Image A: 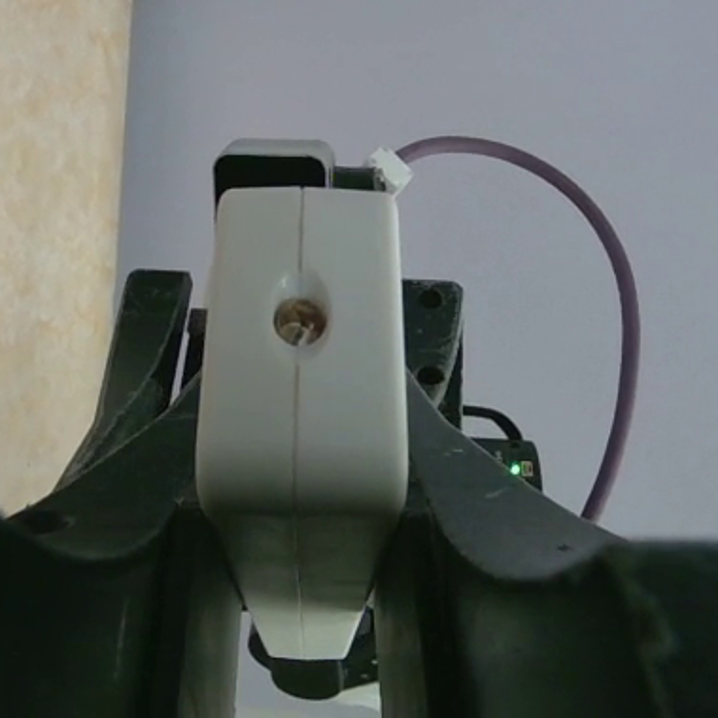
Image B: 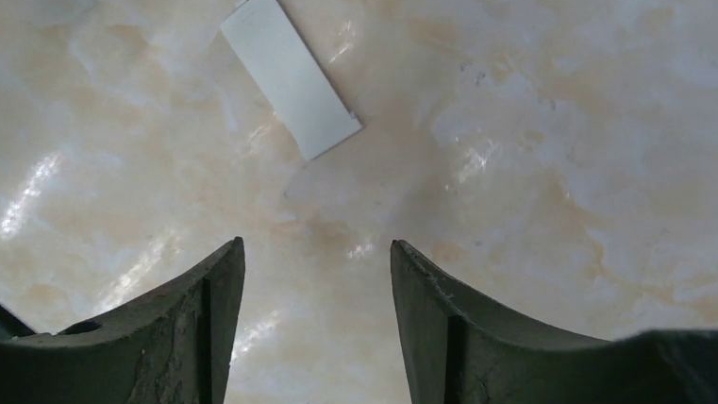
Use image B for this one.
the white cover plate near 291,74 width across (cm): 2.4
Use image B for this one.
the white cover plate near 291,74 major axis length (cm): 6.3
